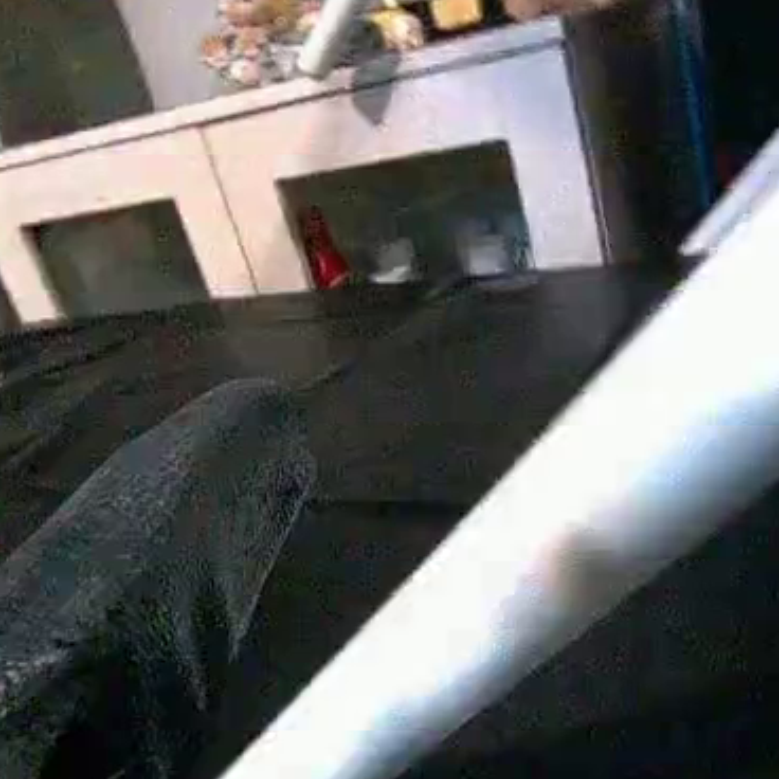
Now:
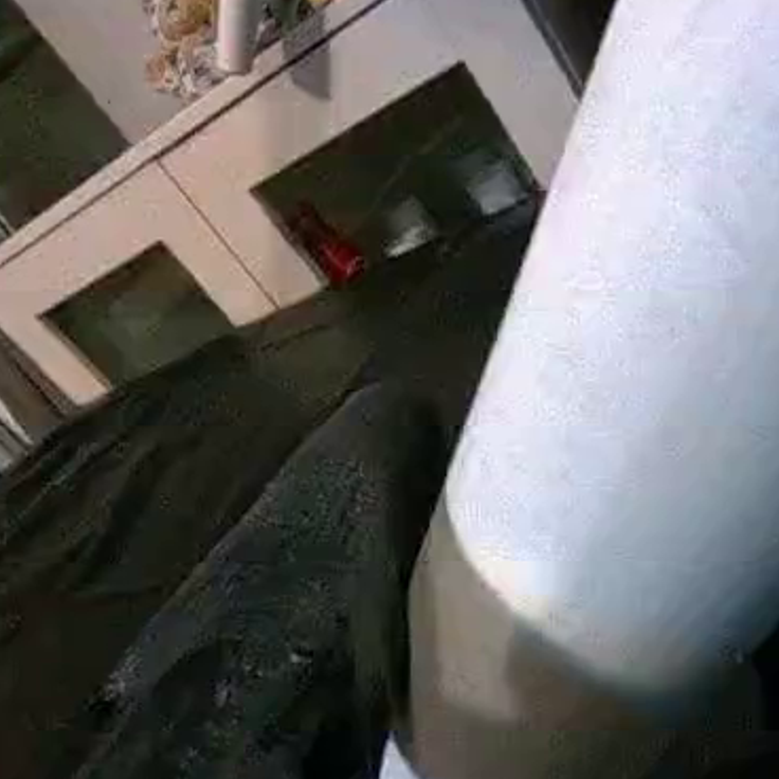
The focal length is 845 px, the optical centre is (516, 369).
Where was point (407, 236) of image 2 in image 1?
[396, 270]
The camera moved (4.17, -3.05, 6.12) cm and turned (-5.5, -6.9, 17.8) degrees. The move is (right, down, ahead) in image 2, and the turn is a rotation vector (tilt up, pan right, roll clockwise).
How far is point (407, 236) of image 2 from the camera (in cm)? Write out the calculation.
Same point in image 1: (396, 270)
Lens distortion: small
Without the rotation = (396, 270) rotated by (5.5, 6.9, -17.8) degrees = (459, 216)
Parallax in x = 459 - 407 = 52 px
Pixels from centre = 459 - 516 = -57 px
Depth = (focal length · move right - pixels from centre · move ahead) / parallax = (845 · 4.17 - (-57) · 6.12) / 52 = (3523.65 - (-348.84)) / 52 = 3872.49 / 52 = 74.5 cm
